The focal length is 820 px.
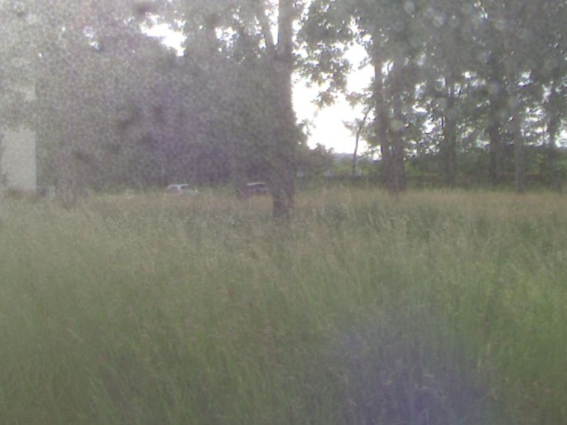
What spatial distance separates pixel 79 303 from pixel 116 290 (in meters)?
0.24

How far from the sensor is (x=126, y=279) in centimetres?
480

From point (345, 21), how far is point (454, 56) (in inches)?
1408

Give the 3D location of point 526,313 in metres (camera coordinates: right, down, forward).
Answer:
(1.20, 0.48, 4.12)

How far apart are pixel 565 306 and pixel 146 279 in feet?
8.10

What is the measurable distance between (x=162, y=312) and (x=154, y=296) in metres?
0.30

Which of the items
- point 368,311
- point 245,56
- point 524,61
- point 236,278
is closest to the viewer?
point 368,311

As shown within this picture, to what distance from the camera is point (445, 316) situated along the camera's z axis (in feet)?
15.6

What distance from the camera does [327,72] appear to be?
2218 cm

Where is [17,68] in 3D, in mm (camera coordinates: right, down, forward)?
(-8302, -4322, 24977)

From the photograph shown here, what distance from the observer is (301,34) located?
21.8 m

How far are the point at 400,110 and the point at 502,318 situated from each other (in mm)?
43182

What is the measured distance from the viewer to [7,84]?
25.3m

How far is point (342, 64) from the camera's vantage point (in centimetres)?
2154

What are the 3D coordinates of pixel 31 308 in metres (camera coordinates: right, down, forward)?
(-1.68, 0.61, 5.39)

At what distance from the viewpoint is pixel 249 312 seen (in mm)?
5472

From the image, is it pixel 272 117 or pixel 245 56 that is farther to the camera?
pixel 272 117

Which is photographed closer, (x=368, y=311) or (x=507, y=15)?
(x=368, y=311)

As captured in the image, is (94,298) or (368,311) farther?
(94,298)

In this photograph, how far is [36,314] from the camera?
17.6 feet

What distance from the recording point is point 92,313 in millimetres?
4786

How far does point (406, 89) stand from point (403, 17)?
3160 cm

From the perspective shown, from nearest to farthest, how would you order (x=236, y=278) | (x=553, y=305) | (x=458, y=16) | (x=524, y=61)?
(x=553, y=305)
(x=236, y=278)
(x=524, y=61)
(x=458, y=16)
